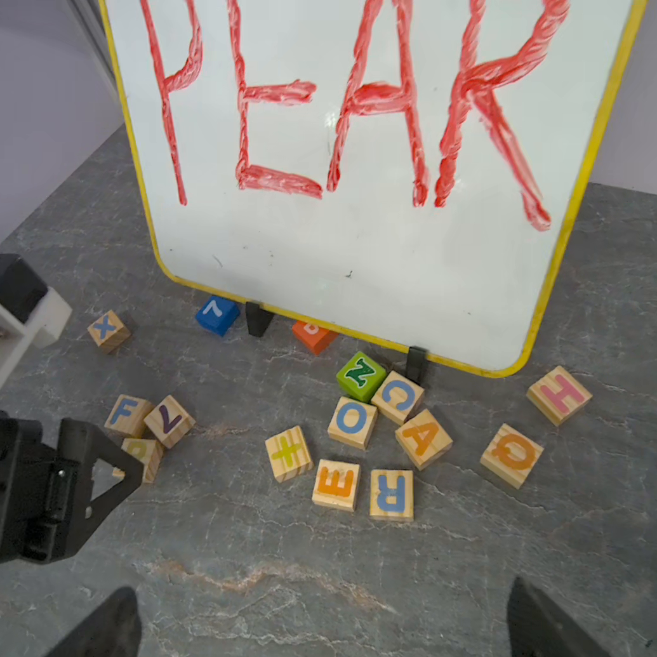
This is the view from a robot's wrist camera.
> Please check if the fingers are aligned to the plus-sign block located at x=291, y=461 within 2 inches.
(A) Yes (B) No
B
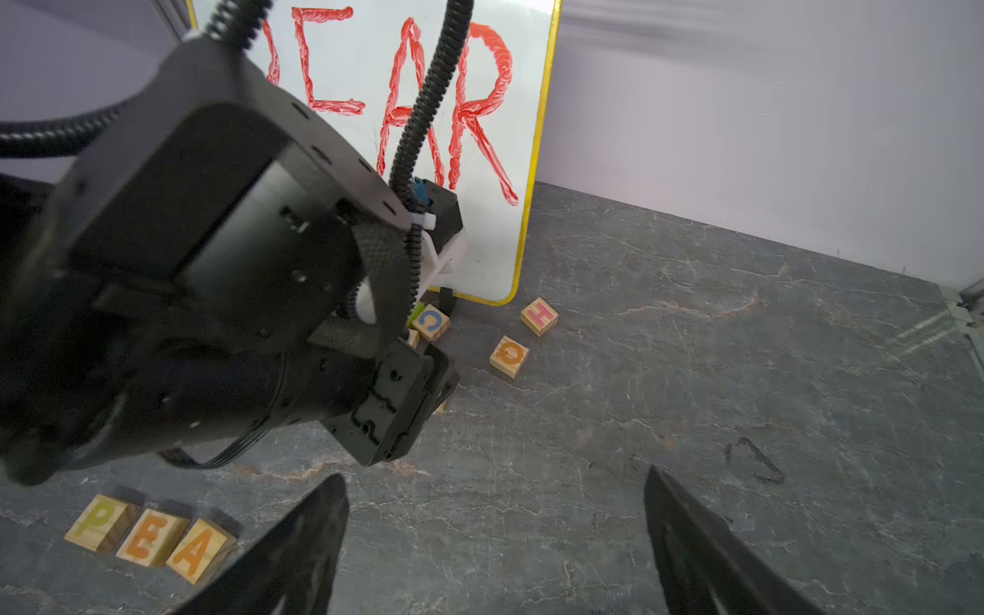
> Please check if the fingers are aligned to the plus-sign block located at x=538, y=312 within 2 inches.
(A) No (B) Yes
A
